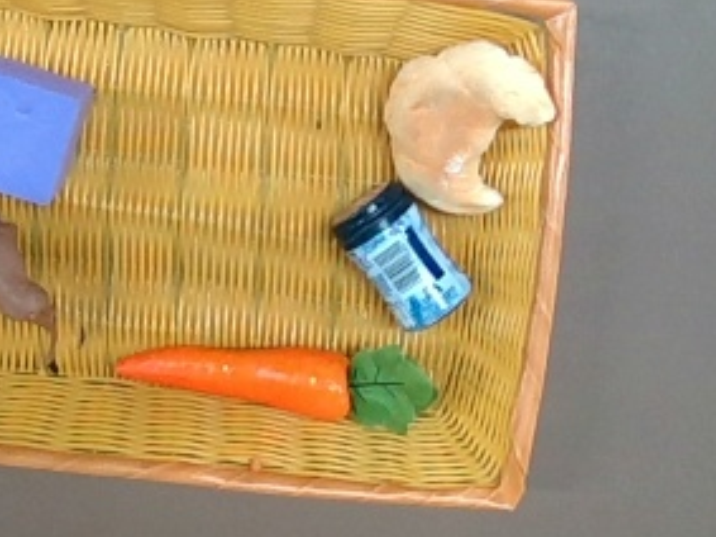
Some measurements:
(1) A lid slides in horizontally and hides the carrot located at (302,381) only after hiding the purple cube located at (21,115). From which side of the image does it enter: right or left? Format: JSON
Solution: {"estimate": "left"}
(2) In a horizontally flipped copy of this photo, is the purple cube located at (21,115) to the left or right of the carrot? Format: JSON
Solution: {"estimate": "right"}
(3) To tow the yellow tray located at (241,72) toward the nearer side edge of the picture, do you pull it right? Format: JSON
Solution: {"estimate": "no"}
